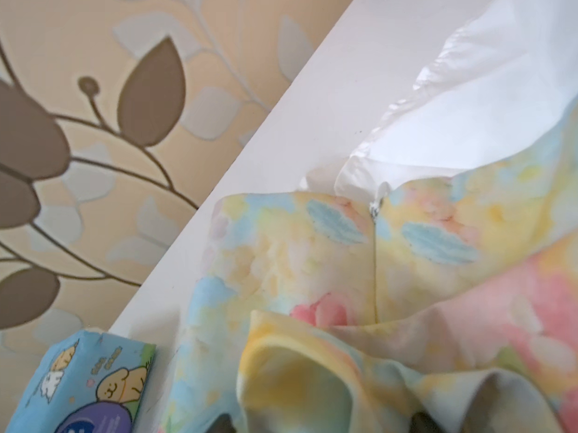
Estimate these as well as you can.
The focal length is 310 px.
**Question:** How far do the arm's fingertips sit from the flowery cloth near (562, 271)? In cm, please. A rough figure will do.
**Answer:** Looks like 8 centimeters.

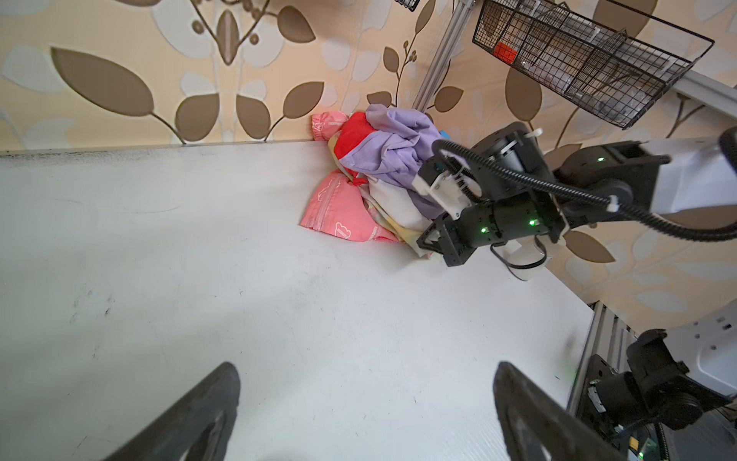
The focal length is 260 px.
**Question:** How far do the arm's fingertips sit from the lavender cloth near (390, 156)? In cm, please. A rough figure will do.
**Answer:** Looks like 41 centimeters.

